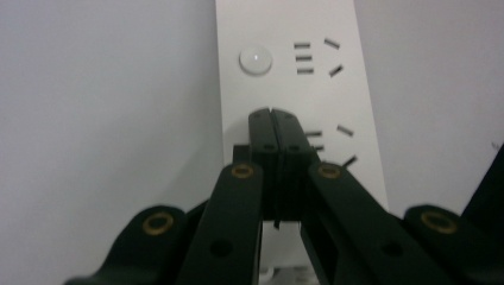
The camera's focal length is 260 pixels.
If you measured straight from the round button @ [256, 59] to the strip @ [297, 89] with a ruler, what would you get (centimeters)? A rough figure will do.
~2 cm

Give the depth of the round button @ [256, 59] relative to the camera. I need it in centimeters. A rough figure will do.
~12 cm

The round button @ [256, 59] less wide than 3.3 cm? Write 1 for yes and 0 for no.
1

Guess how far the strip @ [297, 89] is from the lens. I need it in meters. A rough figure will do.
~0.12 m

